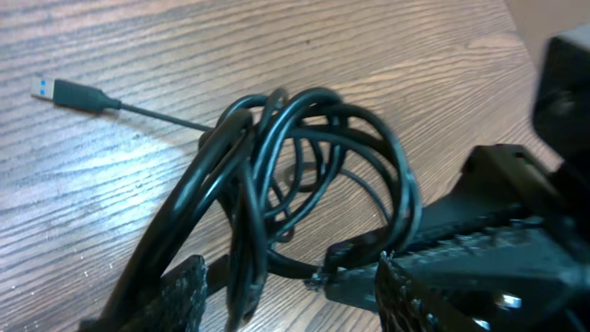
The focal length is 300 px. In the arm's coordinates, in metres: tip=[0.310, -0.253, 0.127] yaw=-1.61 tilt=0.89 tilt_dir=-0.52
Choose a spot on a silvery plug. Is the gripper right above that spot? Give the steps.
Silvery plug: pixel (55, 89)
Going straight down, the gripper lands at: (195, 264)
Offset right in the picture ≈ -0.099 m
Offset up in the picture ≈ 0.104 m
Picture right, in the arm's axes = (cos(yaw), sin(yaw)) = (cos(-1.61), sin(-1.61)) = (-0.039, -0.999)
Picture up, in the arm's axes = (-sin(yaw), cos(yaw)) = (0.999, -0.039)
Move = offset right × picture right + offset up × picture up = -0.099 × (-0.039, -0.999) + 0.104 × (0.999, -0.039) = (0.108, 0.095) m
Target = tip + move = (0.310, -0.253) + (0.108, 0.095) = (0.418, -0.158) m
Distance to move = √(0.108² + 0.095²) = 0.144 m
Lined up (within 0.02 m)? 0.144 ≥ 0.02, so no
